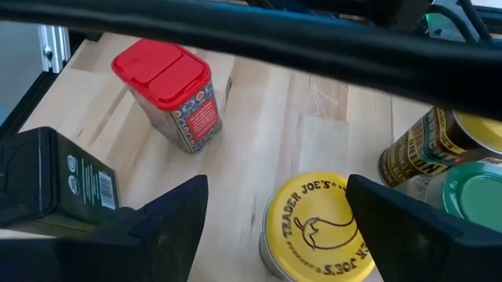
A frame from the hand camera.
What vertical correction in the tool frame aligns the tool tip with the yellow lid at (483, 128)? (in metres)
0.016 up
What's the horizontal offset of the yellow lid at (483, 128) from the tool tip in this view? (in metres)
0.110 to the right
